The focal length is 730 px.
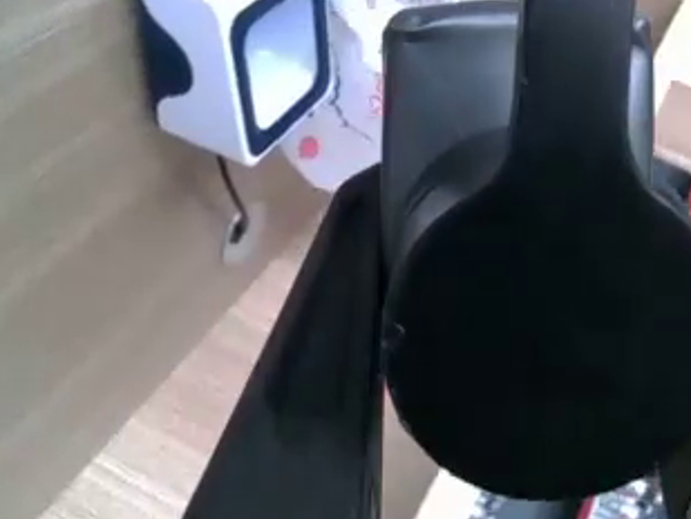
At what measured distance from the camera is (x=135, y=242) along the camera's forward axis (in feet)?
1.58

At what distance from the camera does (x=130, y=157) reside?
0.43 m

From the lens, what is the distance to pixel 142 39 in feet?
1.27

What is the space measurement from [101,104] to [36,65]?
0.169ft

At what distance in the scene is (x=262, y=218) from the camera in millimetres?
636

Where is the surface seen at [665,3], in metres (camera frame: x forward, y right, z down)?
(0.839, 0.390, -0.313)

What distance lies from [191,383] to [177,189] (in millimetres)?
180

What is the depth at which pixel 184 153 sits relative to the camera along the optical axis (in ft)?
1.57

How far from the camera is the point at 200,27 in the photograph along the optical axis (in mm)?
355

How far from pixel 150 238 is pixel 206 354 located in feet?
0.52

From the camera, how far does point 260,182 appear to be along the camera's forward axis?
1.960ft

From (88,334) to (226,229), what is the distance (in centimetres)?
14.3

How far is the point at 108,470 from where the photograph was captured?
0.55 m

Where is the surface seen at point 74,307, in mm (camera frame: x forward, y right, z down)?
(460, -159, 28)

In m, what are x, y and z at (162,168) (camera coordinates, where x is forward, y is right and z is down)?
(0.465, -0.111, -0.056)

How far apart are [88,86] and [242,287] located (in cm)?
31.2

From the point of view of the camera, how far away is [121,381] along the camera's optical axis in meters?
0.55
